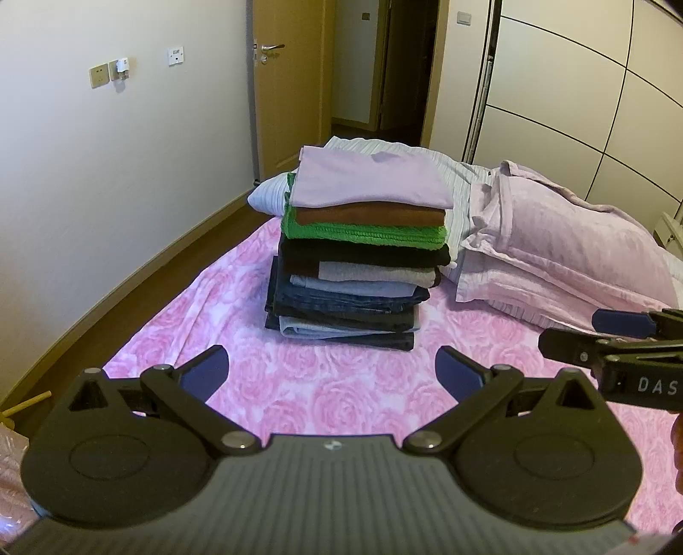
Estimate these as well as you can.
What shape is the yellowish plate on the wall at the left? It is roughly square.
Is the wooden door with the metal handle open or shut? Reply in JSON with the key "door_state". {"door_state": "open"}
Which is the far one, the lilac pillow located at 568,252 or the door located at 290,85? The door
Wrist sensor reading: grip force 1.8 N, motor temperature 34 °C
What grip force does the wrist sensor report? 1.8 N
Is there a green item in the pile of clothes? Yes, there is.
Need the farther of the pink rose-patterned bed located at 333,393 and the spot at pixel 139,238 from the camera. The spot at pixel 139,238
